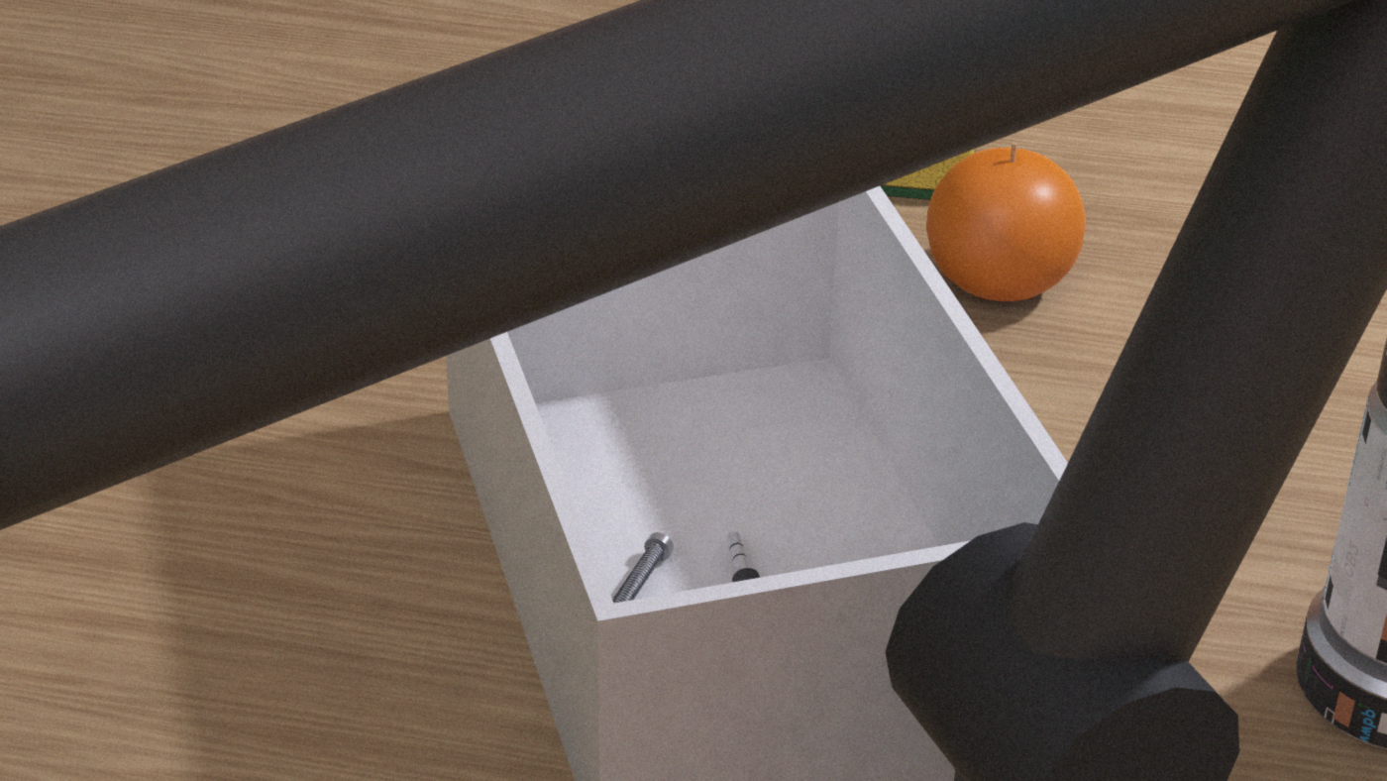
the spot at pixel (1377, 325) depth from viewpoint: 121.7 cm
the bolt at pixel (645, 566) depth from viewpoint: 103.2 cm
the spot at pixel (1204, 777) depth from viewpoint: 76.1 cm
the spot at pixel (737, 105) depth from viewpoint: 54.6 cm
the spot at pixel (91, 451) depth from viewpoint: 50.8 cm
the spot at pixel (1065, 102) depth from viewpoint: 59.2 cm
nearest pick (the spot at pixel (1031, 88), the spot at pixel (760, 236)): The spot at pixel (1031, 88)
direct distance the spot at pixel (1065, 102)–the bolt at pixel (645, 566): 47.9 cm
